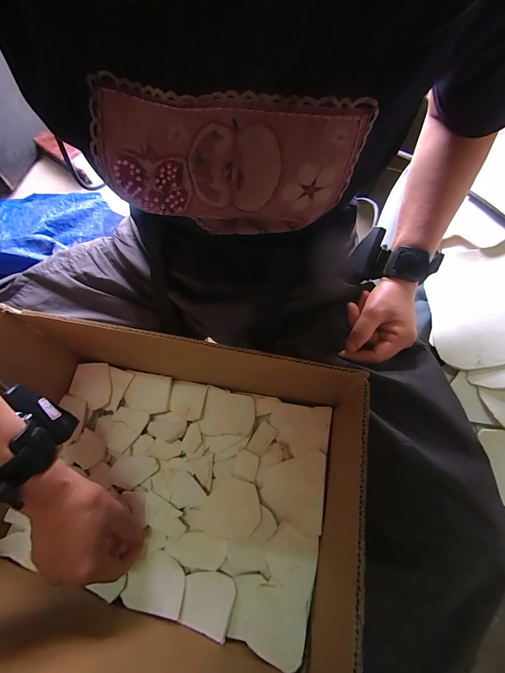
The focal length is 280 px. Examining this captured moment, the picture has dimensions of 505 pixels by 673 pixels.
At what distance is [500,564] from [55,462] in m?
0.38

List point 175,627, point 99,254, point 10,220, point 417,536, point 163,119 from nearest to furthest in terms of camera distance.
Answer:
point 163,119
point 417,536
point 175,627
point 99,254
point 10,220

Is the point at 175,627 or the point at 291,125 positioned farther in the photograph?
the point at 175,627

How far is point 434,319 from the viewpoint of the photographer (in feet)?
1.17

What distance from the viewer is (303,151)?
170mm

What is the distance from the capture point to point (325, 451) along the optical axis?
0.999 ft

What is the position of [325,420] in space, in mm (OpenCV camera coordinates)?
(85, 97, 319)

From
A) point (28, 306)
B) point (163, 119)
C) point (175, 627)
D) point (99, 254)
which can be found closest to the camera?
point (163, 119)

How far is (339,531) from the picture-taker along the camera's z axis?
0.26 metres

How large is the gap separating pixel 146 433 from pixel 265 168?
0.33 m

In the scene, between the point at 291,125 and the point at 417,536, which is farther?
the point at 417,536

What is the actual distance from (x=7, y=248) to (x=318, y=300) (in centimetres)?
73.3

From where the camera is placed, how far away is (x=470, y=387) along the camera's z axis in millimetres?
308

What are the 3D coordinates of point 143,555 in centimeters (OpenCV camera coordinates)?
(-12.0, 24.1, 30.2)

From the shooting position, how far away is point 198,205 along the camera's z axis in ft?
0.66

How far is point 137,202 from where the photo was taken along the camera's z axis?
0.21m

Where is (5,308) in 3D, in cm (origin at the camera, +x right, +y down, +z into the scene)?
(-24.2, -2.8, 26.9)

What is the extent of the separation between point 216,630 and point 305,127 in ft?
1.41

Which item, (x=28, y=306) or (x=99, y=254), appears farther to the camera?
(x=99, y=254)

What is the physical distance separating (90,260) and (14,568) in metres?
0.36

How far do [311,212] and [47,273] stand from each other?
1.102 feet

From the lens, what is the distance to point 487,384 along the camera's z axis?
11.65 inches

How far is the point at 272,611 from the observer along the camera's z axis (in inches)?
10.35
